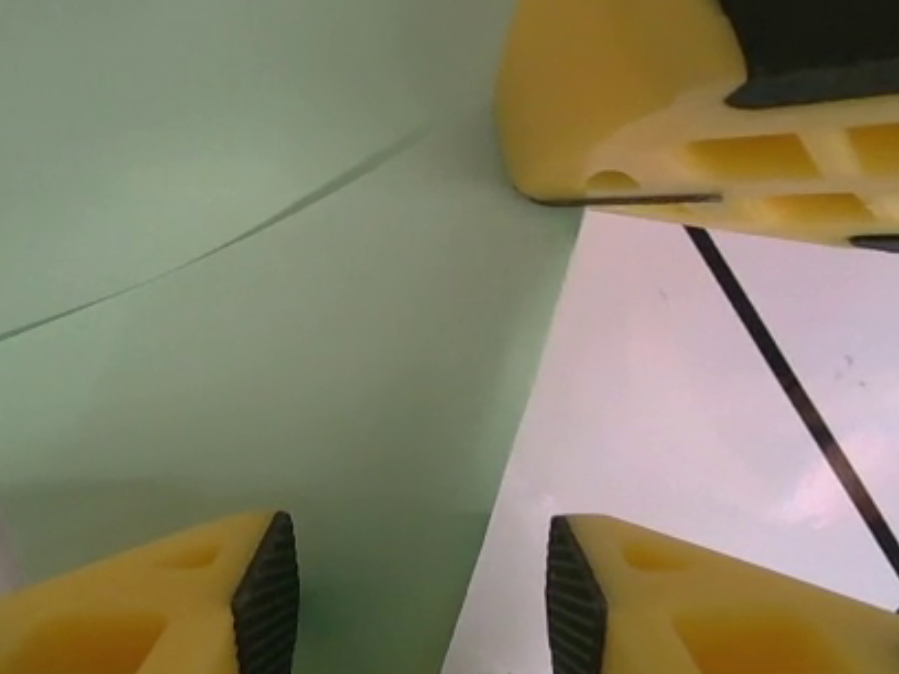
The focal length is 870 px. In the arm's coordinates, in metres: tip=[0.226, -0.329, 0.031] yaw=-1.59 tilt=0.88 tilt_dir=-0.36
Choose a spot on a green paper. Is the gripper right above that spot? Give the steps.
Green paper: pixel (329, 373)
Where the gripper would land: (356, 553)
Error right in the image ≈ -0.004 m
Error up in the image ≈ 0.023 m
Image right, in the arm's axes = (cos(yaw), sin(yaw)) = (cos(-1.59), sin(-1.59)) = (-0.019, -1.000)
Image up, in the arm's axes = (-sin(yaw), cos(yaw)) = (1.000, -0.019)
Move = error right · image right + error up · image up = -0.004 · (-0.019, -1.000) + 0.023 · (1.000, -0.019) = (0.023, 0.004) m
Goal = tip + move = (0.226, -0.329) + (0.023, 0.004) = (0.249, -0.325) m
Length of the move = √(0.023² + 0.004²) = 0.023 m
Lined up (within 0.02 m)? 0.023 ≥ 0.02, so no
